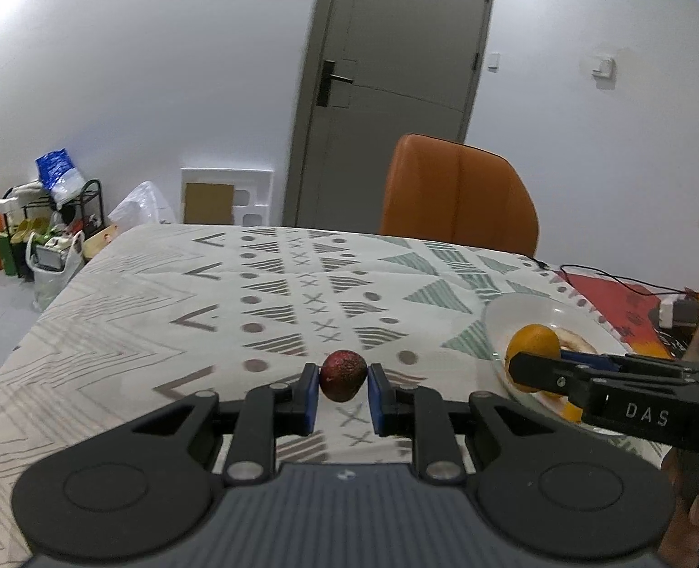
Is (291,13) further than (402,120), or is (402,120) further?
(402,120)

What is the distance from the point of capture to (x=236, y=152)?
1.46 metres

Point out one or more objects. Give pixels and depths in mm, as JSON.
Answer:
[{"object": "patterned tablecloth", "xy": [212, 306], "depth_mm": 291}, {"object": "small dark red fruit", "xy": [342, 375], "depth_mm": 136}]

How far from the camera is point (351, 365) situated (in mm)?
139

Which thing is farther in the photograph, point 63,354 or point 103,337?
point 103,337

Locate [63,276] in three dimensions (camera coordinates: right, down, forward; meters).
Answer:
(-1.242, -0.040, 1.077)

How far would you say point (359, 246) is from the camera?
18.11 inches

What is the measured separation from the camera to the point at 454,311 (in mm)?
353

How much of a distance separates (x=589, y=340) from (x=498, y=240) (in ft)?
1.83

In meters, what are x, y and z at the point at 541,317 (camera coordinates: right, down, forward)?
(0.216, 0.037, 0.336)

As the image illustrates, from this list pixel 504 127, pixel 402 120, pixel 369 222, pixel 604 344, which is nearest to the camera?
pixel 604 344

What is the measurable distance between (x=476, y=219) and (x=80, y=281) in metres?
0.83

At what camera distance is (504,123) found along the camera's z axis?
1309 millimetres

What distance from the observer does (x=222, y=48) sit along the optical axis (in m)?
1.18

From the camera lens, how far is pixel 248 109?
1370 mm

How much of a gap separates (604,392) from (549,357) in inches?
2.02

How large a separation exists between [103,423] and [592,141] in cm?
133.4

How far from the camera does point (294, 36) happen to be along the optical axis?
1.23 meters
